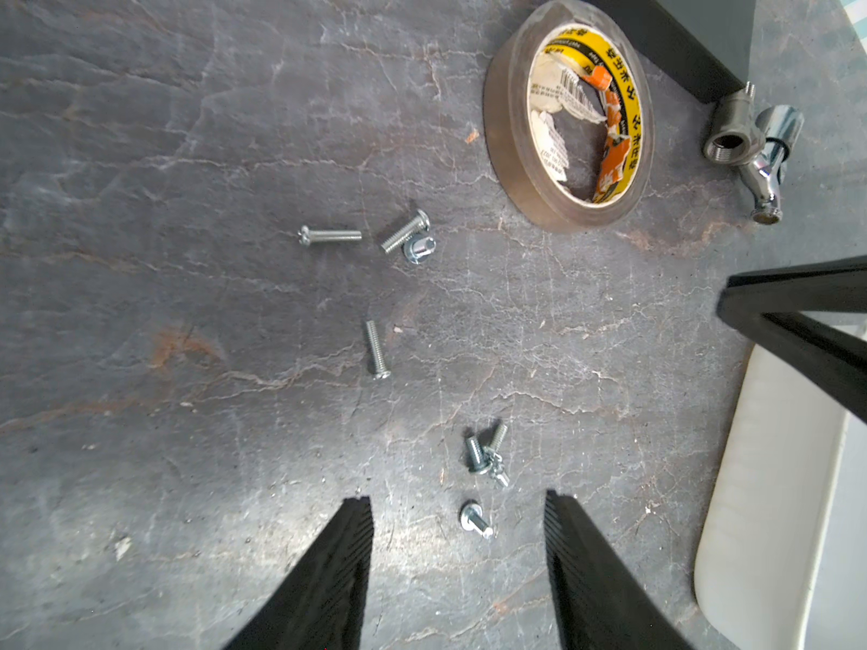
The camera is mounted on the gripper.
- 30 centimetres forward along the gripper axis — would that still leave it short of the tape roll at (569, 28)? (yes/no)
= no
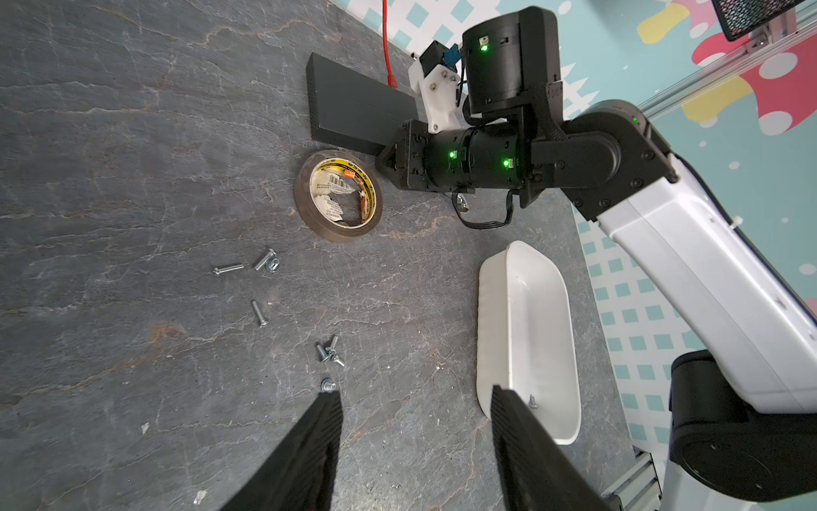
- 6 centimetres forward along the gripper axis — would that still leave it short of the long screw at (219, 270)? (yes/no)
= yes
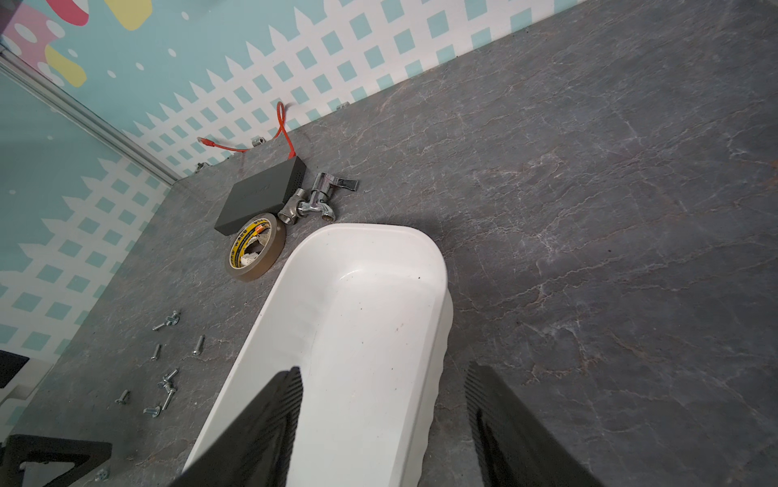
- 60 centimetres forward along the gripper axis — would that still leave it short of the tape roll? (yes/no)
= no
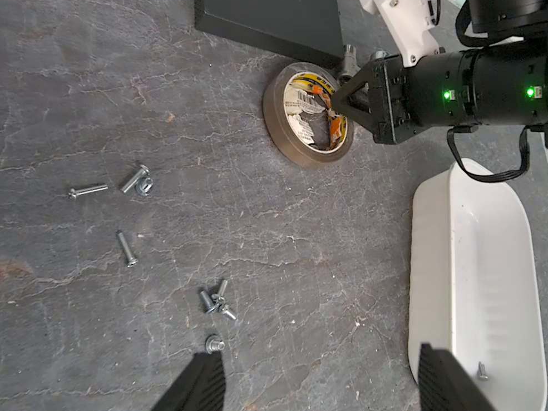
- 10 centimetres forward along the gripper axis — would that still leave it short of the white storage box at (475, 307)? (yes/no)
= yes
